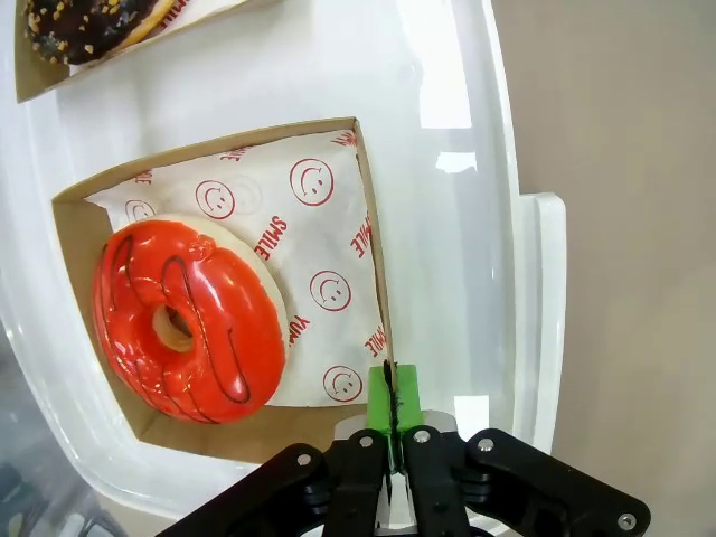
> depth of the red-glazed donut
Round it. If it isn't there, say "not visible".
Approximately 6 in.
> Ranking the spot at pixel <163, 492> and the spot at pixel <388, 269> by distance from the camera, which comes out farther?
The spot at pixel <163, 492>.
> What's the distance to the spot at pixel <625, 63> from the camera position? Round it.
Approximately 5 in.
> Point to a brown cardboard tray. If it isn't there, say "not visible".
<375, 252>
